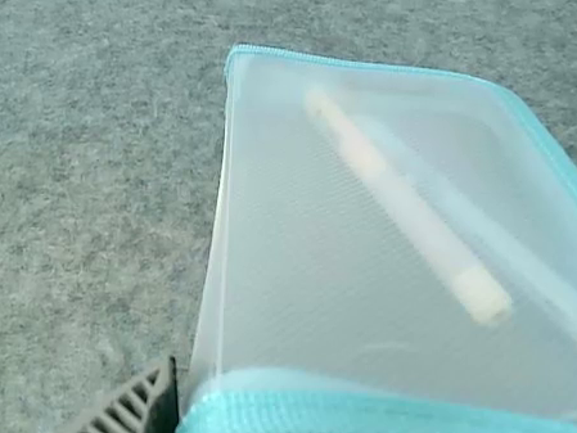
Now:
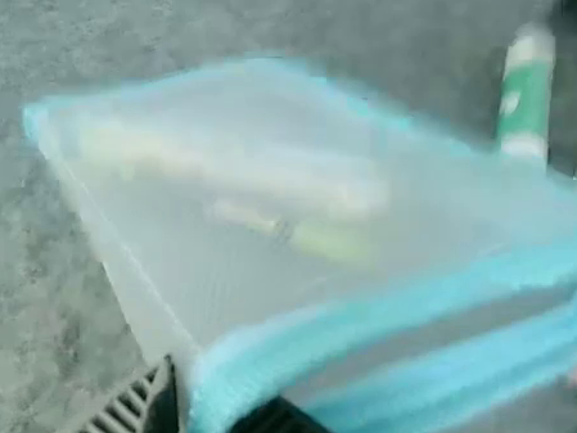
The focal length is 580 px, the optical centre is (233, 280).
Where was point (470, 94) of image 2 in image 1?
out of view
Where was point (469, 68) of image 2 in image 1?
out of view
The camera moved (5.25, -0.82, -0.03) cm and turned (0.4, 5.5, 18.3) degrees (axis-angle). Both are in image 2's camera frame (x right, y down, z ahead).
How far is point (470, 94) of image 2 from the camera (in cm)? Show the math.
In image 1: out of view, so can't triangulate
Depth by eye ≈ 21.0 cm
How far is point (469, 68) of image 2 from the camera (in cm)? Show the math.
In image 1: out of view, so can't triangulate
Depth by eye ≈ 21.5 cm
